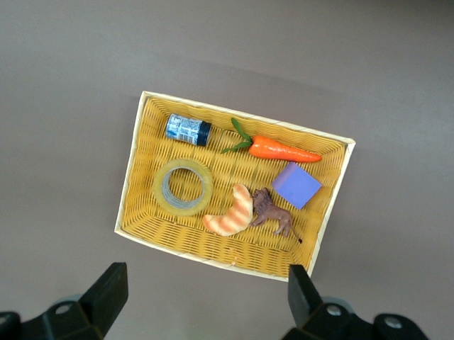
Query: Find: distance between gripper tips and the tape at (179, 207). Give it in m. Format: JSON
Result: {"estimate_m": 0.375}
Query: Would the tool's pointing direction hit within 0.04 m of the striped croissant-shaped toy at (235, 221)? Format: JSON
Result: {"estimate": false}
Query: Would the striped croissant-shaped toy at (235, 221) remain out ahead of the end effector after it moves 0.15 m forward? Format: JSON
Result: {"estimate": true}
